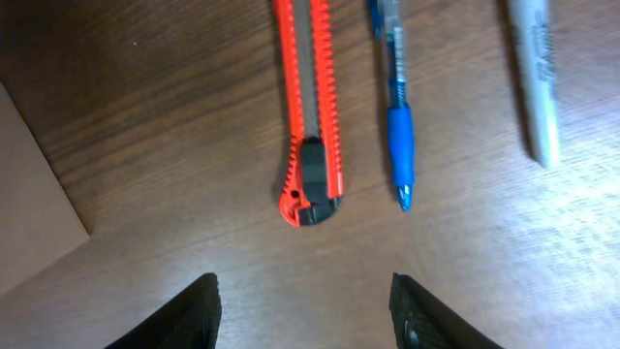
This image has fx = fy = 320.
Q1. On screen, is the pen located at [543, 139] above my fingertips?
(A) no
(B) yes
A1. (B)

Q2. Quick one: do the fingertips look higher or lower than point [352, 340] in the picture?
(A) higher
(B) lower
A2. (A)

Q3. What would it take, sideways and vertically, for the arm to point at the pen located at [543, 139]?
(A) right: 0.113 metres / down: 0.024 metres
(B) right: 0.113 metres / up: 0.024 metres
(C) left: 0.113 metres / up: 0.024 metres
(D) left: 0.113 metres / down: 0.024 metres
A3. (B)

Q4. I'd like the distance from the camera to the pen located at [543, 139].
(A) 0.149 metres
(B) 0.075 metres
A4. (A)

